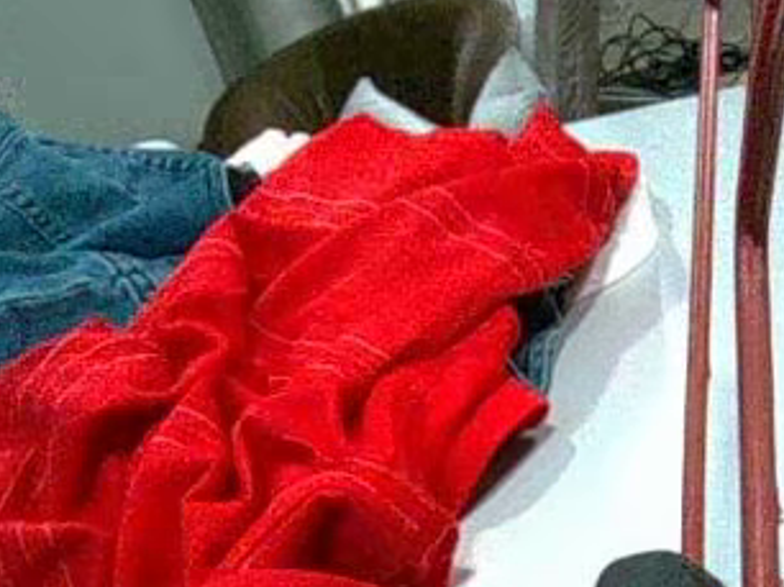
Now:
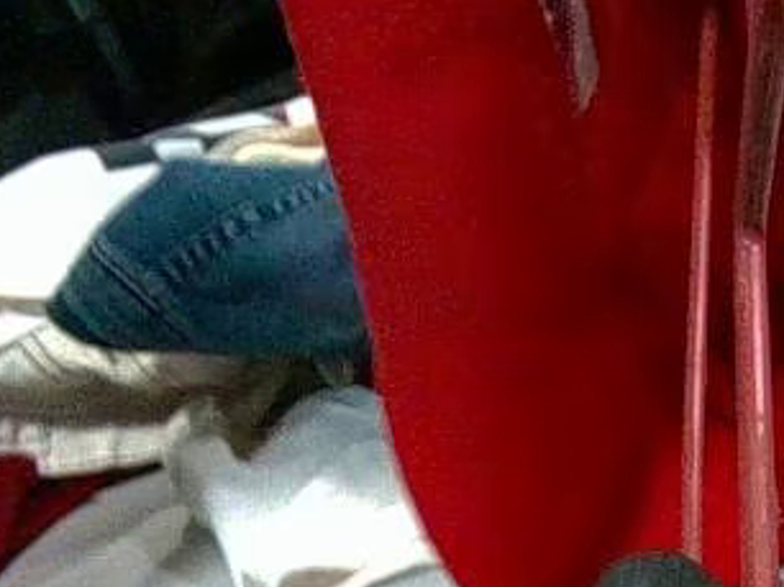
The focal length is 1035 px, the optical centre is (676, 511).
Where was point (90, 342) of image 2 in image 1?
out of view
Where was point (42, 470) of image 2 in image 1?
out of view
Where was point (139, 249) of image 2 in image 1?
out of view
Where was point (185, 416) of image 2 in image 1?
out of view
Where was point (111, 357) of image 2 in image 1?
out of view
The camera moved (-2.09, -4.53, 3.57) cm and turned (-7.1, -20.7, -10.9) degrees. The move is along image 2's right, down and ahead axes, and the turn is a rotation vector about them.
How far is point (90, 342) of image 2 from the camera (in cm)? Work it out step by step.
In image 1: out of view, so can't triangulate
Estimated depth ≈ 38.9 cm
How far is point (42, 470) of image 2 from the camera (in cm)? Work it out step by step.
In image 1: out of view, so can't triangulate
Estimated depth ≈ 45.6 cm
